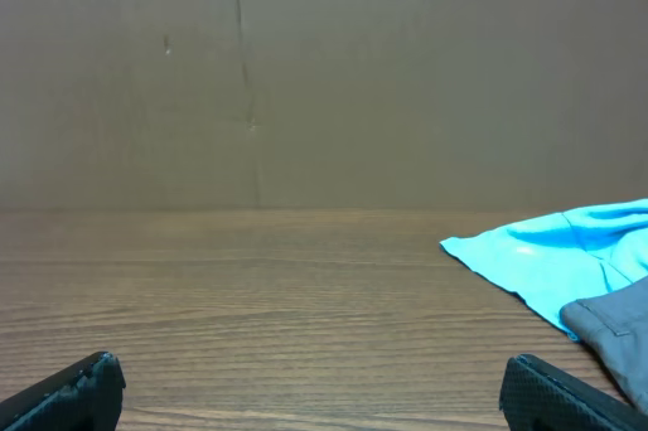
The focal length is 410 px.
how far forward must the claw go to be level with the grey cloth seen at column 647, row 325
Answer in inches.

Around 7.5 in.

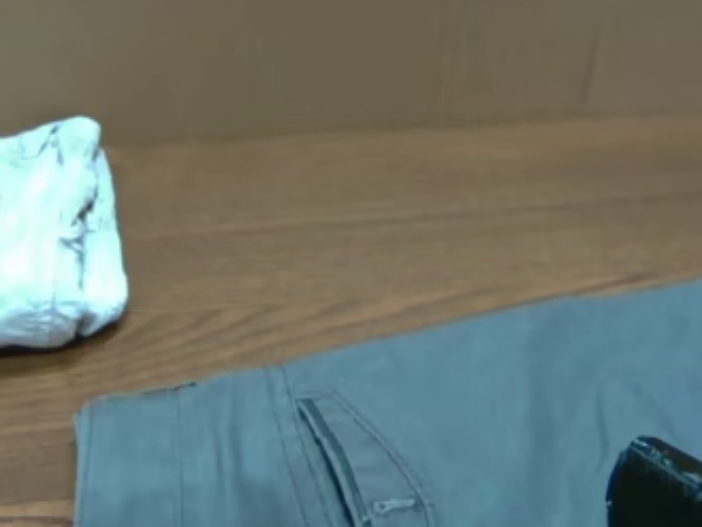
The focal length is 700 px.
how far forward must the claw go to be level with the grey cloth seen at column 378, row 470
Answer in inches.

Around 4.8 in.

